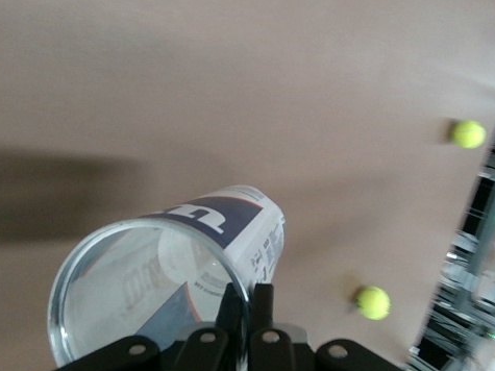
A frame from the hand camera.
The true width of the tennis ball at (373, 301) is 71 mm.
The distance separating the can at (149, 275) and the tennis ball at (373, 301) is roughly 732 mm.
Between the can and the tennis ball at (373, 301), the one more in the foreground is the can.
